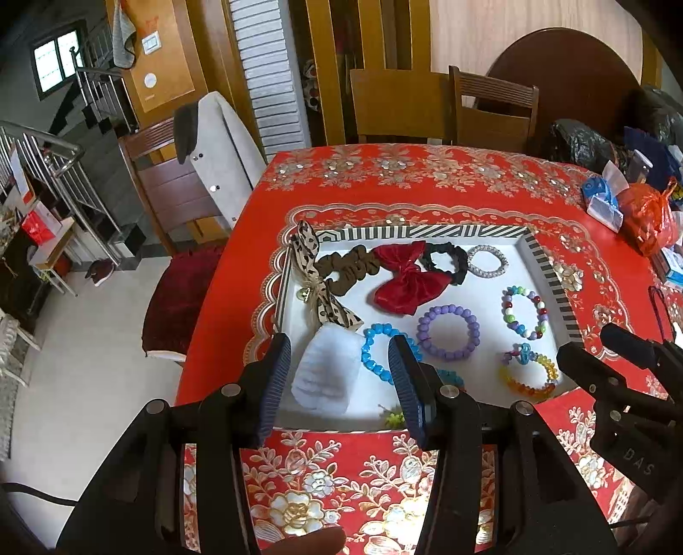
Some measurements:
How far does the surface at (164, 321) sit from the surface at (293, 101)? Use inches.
around 35.8 inches
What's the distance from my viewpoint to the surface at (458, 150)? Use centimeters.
around 51.0 centimeters
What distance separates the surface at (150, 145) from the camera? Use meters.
around 0.609 meters
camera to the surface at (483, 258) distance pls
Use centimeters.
around 30.9 centimeters
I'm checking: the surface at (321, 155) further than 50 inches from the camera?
no
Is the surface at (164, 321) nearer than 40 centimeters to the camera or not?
no
